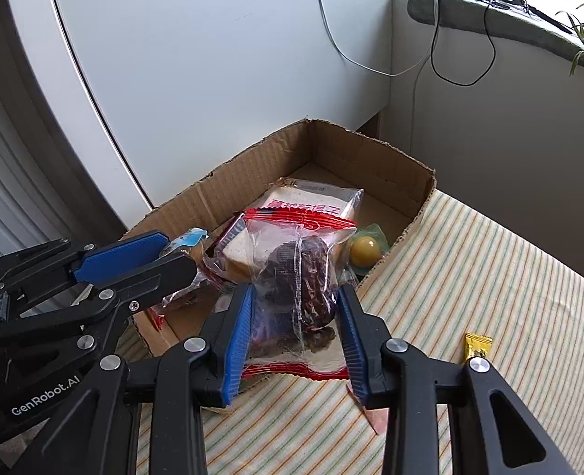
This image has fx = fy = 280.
Is point 220,357 less than 53 mm away from where the picture was taken? Yes or no? -> No
Order point 345,192 and point 265,435 by distance to the camera: which is closest? -> Of point 345,192 and point 265,435, the camera is closer to point 265,435.
Work out how far point 464,104 is from the camera's viewpoint. -> In this image, the depth of point 464,104 is roughly 497 mm.
Can you tell how far point 486,33 is from the camera? -> Point 486,33 lies at roughly 353 mm from the camera.
Could you estimate how far point 288,210 is from the camera? -> Seen from the camera, point 288,210 lies at a depth of 139 mm.
how far between point 288,210 and point 486,33 -> The estimated distance from point 486,33 to point 288,210 is 592 mm.
